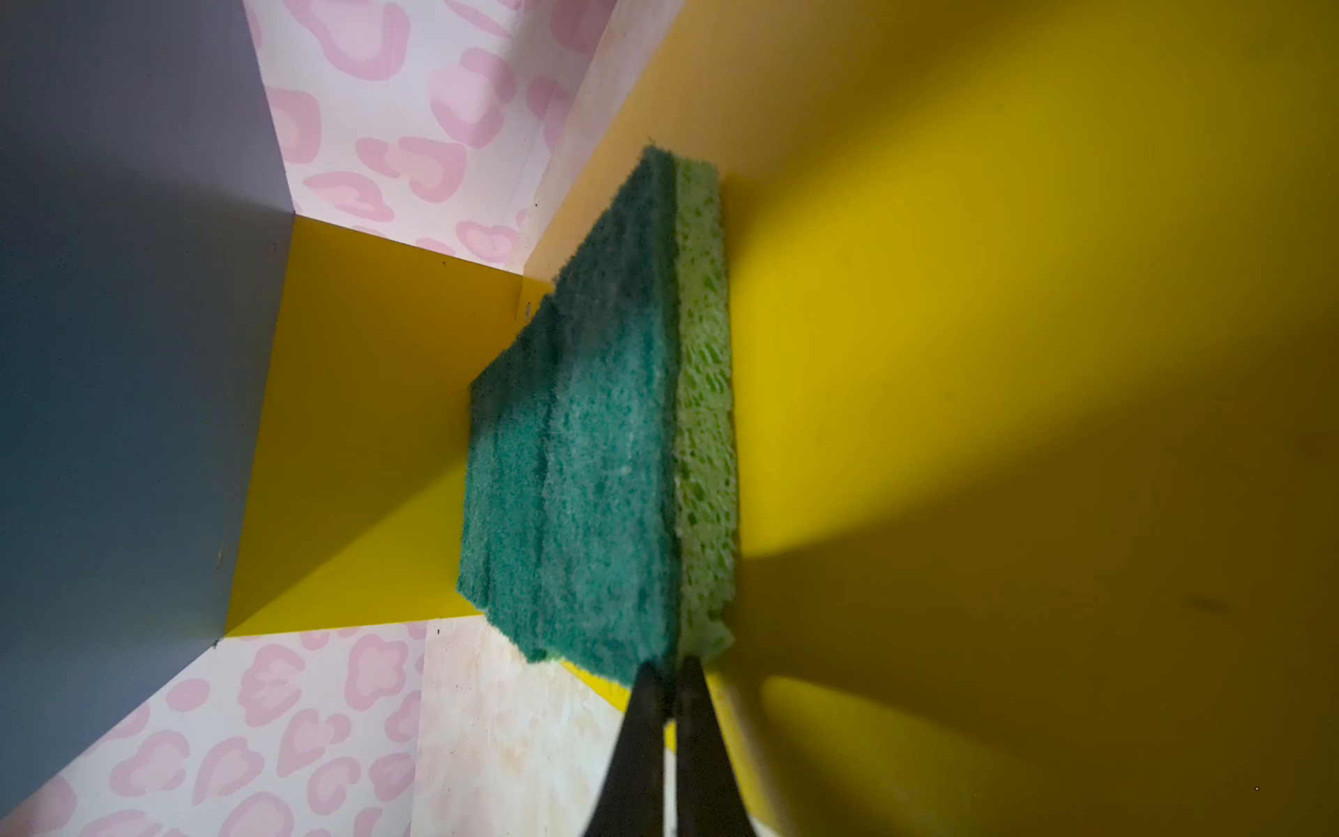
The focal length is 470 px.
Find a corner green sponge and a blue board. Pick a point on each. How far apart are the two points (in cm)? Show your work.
Corner green sponge: pixel (602, 495), depth ≈ 11.8 cm
Blue board: pixel (146, 207), depth ≈ 10.7 cm
Gap in the image plane ≈ 12.1 cm
Depth gap = 11.8 - 10.7 = 1.1 cm
Total distance = sqrt(gap in the image plane^2 + depth gap^2) = sqrt(12.1^2 + 1.1^2) = 12.1 cm
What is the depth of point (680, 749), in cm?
7.0
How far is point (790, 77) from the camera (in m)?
0.100
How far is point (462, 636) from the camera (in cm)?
41.8
